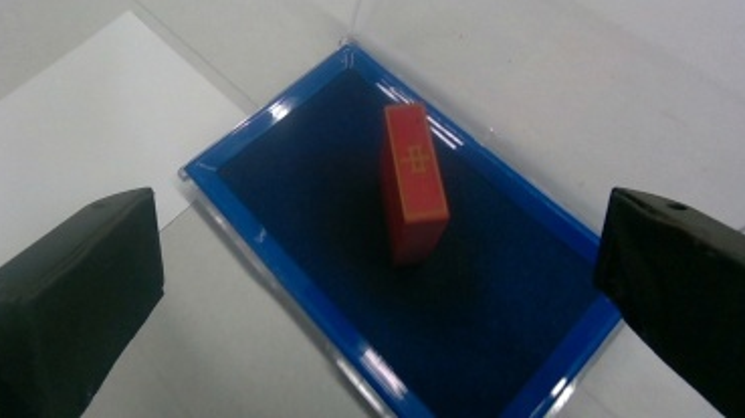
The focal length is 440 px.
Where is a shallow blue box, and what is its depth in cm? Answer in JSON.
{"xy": [467, 334], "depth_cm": 12.8}
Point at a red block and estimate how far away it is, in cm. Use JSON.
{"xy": [412, 190], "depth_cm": 10.3}
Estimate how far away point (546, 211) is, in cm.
14.1
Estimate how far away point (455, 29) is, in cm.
19.8
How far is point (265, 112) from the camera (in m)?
0.17
